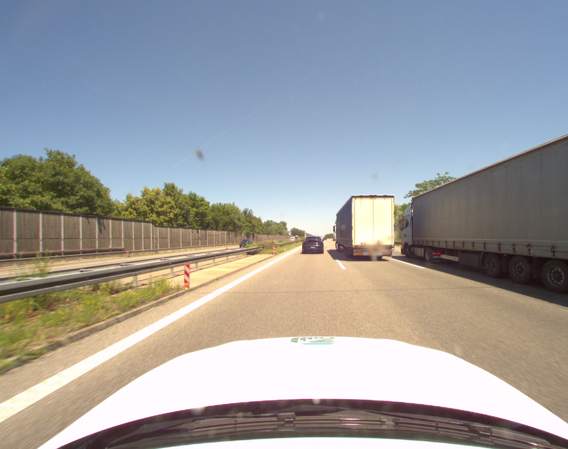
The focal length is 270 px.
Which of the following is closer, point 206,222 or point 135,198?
point 135,198

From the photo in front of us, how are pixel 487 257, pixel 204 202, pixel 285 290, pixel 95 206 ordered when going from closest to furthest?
pixel 285 290
pixel 487 257
pixel 95 206
pixel 204 202

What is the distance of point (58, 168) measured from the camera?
98.9 ft

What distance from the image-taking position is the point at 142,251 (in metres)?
37.9

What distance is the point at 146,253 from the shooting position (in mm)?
40778

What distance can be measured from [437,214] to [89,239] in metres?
34.0

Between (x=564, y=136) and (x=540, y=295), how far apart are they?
3.98 meters

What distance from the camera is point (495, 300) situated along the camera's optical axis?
5.61 metres

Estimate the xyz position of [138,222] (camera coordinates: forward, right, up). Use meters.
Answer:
(39.51, -19.84, 0.20)

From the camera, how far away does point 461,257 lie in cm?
1114

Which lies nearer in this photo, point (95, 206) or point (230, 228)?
point (95, 206)

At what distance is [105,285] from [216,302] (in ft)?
9.72

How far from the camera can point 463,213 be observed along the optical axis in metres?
10.9

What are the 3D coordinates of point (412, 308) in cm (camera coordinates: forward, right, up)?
(532, 266, -172)

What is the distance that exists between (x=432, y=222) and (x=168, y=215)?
46.0m

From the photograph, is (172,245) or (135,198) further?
(172,245)

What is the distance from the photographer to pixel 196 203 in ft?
202

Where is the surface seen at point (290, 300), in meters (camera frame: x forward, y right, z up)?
(6.37, 0.18, -1.78)

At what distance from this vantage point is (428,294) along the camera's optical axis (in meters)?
6.56

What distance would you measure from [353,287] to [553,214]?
5.63 m

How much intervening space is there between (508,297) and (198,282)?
27.9 feet

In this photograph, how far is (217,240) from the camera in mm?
69461

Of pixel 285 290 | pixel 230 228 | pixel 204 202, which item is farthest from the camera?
pixel 230 228
